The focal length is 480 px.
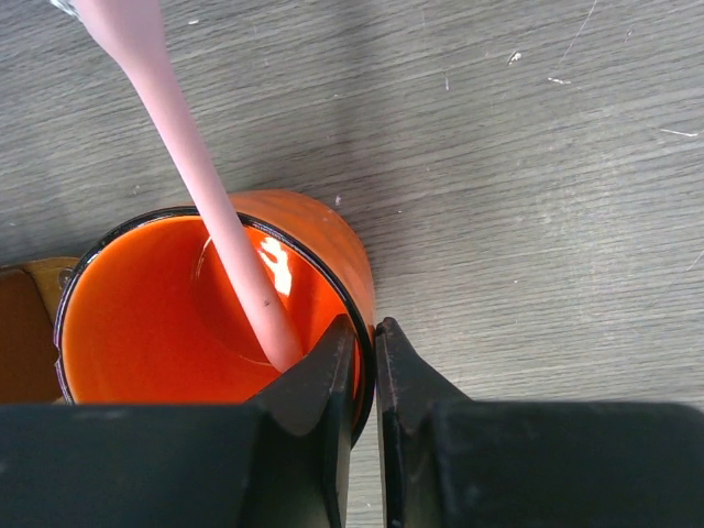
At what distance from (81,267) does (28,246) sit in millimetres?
149

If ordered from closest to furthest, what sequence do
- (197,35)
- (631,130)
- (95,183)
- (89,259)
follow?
(89,259)
(631,130)
(197,35)
(95,183)

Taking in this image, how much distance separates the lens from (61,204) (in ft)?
0.75

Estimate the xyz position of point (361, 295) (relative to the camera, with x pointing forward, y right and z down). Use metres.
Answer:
(0.148, 0.003, 0.010)

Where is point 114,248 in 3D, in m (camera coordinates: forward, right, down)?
(0.124, -0.060, -0.004)

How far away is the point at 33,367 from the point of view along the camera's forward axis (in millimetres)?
201

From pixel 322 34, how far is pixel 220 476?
0.600 feet

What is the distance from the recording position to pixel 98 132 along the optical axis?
21.5cm

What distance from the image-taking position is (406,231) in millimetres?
199

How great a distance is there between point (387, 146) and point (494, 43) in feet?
0.18

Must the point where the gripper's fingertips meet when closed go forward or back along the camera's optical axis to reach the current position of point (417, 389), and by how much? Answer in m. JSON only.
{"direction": "back", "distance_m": 0.062}

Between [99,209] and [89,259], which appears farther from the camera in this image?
[99,209]

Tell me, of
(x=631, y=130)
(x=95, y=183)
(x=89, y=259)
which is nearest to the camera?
(x=89, y=259)

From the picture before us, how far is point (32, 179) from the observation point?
22.9 centimetres

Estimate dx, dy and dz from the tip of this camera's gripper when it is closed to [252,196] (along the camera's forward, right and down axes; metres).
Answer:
(0.016, -0.037, -0.043)

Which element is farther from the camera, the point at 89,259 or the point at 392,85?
the point at 392,85

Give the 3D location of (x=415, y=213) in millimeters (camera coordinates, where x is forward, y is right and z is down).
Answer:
(196, 26, -21)

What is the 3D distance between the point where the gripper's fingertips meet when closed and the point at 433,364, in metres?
0.08

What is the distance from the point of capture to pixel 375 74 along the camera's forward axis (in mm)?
184

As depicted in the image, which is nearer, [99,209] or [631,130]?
[631,130]

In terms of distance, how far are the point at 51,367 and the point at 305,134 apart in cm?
14.8

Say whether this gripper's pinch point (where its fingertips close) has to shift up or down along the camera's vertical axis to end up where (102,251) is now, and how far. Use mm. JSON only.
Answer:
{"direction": "up", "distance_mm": 23}

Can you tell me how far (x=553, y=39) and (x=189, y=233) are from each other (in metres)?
0.15

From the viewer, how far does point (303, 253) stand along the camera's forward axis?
11.9 centimetres

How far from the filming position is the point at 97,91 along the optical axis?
210 mm

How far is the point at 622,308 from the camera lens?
7.42 inches
